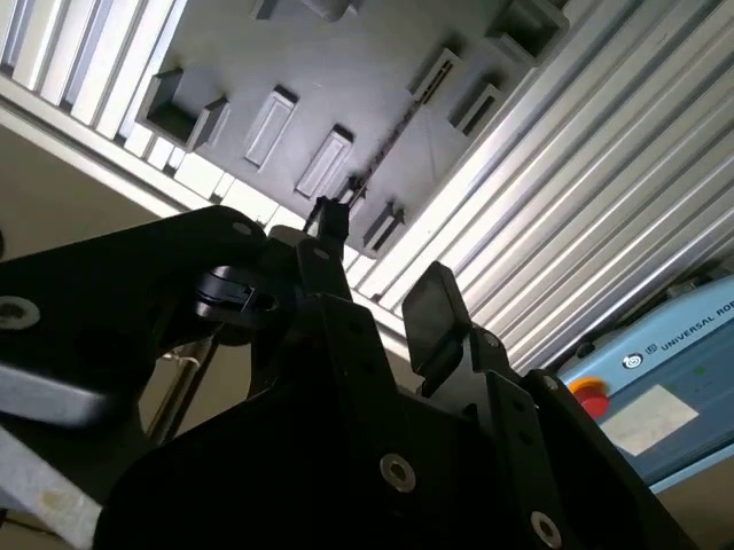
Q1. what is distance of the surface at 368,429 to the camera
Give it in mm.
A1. Approx. 67 millimetres

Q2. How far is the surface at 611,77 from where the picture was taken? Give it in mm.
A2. Approx. 311 millimetres

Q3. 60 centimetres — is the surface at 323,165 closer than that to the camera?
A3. Yes

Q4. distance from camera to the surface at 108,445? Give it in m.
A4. Approx. 0.062 metres

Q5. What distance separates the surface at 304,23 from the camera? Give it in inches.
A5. Approx. 11.4 inches

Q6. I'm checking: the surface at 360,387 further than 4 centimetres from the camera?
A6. Yes

